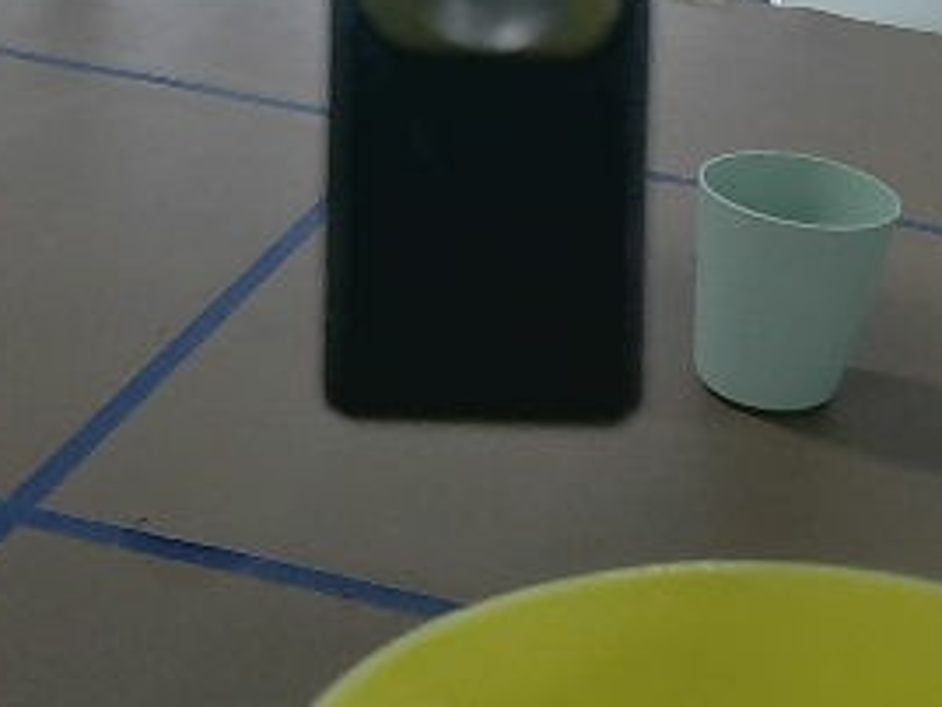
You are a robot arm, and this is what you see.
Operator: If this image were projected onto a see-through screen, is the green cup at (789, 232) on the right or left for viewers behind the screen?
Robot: left
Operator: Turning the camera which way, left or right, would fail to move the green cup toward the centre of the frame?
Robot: left
